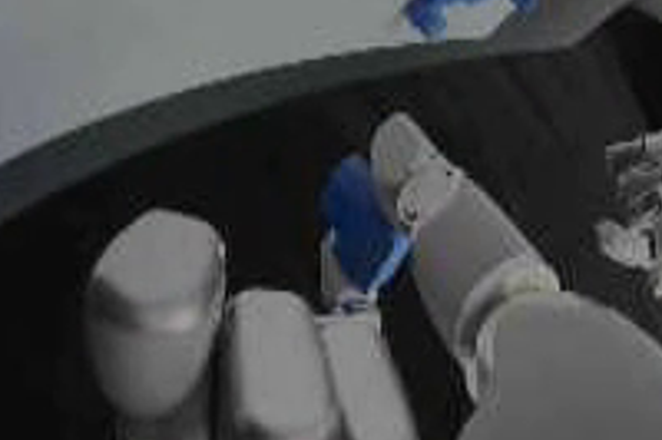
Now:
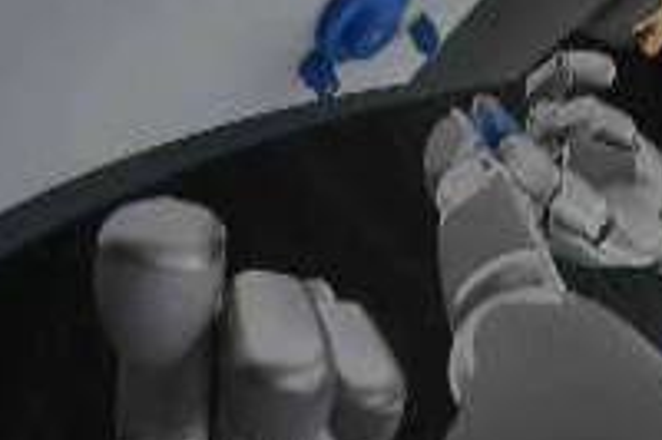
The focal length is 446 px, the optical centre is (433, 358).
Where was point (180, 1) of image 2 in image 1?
out of view
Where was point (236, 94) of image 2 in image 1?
[346, 22]
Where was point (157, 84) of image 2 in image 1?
out of view
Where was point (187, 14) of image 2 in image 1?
out of view
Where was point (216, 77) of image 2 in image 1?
[334, 0]
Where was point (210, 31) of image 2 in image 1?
out of view
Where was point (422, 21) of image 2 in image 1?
out of view
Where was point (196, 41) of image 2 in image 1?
out of view
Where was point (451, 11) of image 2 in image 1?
out of view
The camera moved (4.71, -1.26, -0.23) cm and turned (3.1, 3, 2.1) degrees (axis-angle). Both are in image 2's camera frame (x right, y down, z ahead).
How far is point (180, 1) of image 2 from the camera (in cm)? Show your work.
Same point in image 1: out of view, so can't triangulate
Depth by eye ≈ 13.3 cm
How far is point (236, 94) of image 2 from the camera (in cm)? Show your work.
Same point in image 1: (346, 22)
Lens distortion: too large to triangulate
Depth by eye ≈ 21.8 cm
